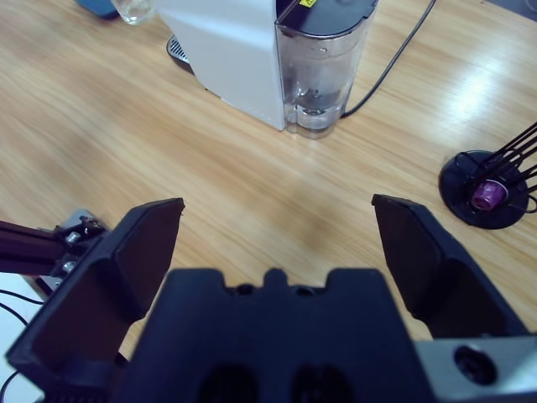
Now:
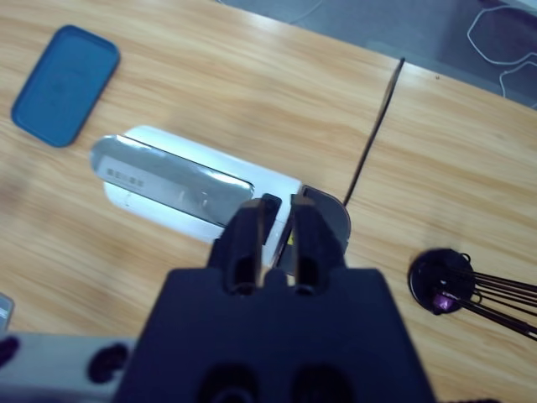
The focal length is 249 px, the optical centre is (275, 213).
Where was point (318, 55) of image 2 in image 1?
out of view
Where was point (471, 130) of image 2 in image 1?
[517, 48]
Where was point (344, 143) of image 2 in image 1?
[379, 39]
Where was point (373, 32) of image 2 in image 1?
hidden
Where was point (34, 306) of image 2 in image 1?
[15, 149]
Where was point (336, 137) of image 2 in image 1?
[372, 33]
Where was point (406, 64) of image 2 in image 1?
out of view
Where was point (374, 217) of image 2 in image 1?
[404, 110]
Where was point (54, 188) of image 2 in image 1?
[83, 49]
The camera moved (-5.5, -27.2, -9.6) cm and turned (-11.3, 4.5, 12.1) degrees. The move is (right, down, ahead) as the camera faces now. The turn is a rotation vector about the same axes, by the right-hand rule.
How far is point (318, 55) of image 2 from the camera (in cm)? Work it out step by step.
Match in image 1: out of view, so can't triangulate
Depth ≈ 47.0 cm
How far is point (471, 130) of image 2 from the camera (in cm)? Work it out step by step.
Match in image 1: (517, 48)
Lens distortion: too large to triangulate
Depth ≈ 44.5 cm
